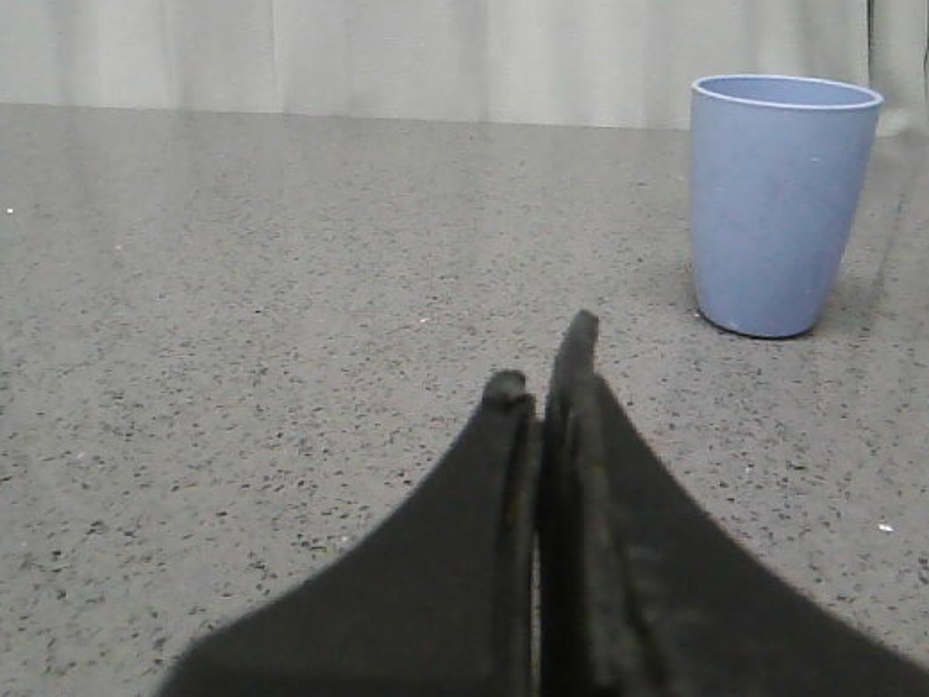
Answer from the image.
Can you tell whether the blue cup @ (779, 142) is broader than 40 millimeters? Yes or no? yes
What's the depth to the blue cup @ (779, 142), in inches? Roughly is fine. Around 14 inches.
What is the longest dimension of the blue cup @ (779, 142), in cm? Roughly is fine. Somewhere around 12 centimeters.
